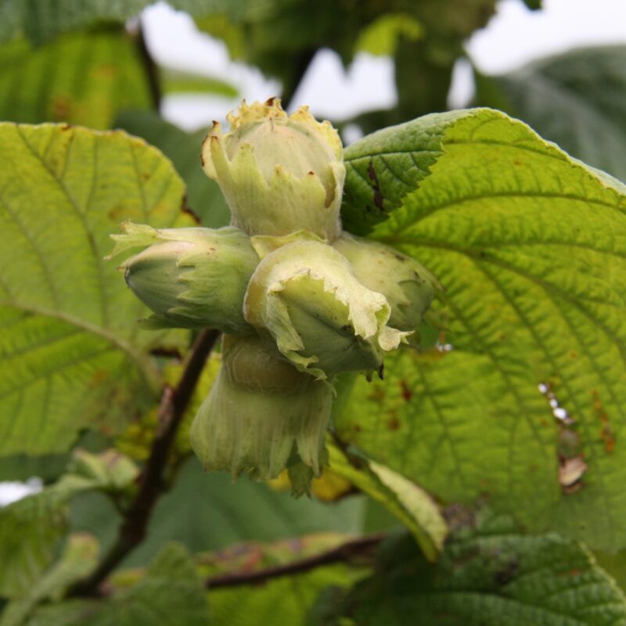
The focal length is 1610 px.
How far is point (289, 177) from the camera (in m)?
0.211
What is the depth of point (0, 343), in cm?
27.0
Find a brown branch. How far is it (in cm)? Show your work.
Pixel: (152, 466)
Endpoints: (96, 593), (211, 330)
Apparent size = √((211 - 96)² + (593 - 330)²) = 287 px
Physical size ≈ 5.0 cm
Distance = focal length · physical size / apparent size = 1610 · 5.0 / 287 = 28.0 cm
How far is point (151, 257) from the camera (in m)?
0.211
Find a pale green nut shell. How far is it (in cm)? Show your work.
Pixel: (318, 311)
Endpoints: (257, 267), (381, 357)
Apparent size = √((381 - 257)² + (357 - 267)²) = 153 px
Physical size ≈ 1.9 cm
Distance = focal length · physical size / apparent size = 1610 · 1.9 / 153 = 20.0 cm
